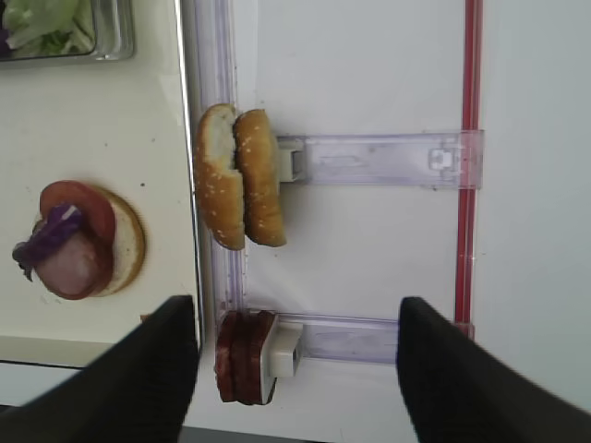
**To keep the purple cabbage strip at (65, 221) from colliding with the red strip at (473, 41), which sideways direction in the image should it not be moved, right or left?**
Right

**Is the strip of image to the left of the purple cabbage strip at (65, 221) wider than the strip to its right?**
No

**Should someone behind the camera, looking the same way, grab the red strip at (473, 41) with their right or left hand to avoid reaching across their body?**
Right

